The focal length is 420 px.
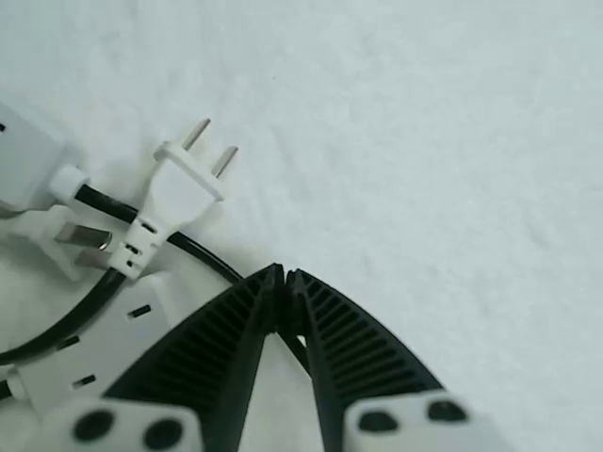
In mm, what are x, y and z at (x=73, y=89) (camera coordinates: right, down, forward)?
(-77, -44, 138)

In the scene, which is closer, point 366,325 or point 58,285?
point 366,325

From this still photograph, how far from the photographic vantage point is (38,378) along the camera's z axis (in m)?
0.122

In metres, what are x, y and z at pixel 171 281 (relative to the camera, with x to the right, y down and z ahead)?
(-0.043, 0.017, 0.132)

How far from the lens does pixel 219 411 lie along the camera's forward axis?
78 millimetres

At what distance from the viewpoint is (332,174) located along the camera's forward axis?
0.142 m

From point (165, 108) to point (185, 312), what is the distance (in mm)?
66

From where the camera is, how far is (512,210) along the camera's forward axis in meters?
0.146

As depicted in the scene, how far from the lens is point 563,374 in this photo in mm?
146

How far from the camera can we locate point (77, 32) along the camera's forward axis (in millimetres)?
138

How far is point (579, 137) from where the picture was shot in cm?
14.8

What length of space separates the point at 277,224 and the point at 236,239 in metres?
0.014

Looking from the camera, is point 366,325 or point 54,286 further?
point 54,286

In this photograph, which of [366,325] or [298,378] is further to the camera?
[298,378]

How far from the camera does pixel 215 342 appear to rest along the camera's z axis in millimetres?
96

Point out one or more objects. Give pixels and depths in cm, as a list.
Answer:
- black lead (212,257): 13.6 cm

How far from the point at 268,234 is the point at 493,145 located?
83 mm

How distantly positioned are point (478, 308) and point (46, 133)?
0.475 ft
